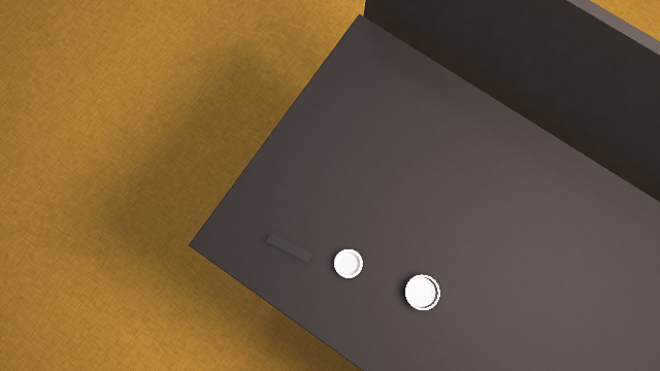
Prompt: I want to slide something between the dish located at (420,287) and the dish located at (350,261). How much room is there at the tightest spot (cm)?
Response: 9.3

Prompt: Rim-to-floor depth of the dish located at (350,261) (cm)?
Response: 0.8

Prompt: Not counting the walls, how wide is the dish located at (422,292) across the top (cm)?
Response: 6.0

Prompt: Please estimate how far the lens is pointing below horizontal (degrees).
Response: 80

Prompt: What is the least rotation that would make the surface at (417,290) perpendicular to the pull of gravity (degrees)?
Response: 0

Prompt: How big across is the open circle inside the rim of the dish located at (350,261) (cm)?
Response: 4.7

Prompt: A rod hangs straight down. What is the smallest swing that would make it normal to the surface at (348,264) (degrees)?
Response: 0

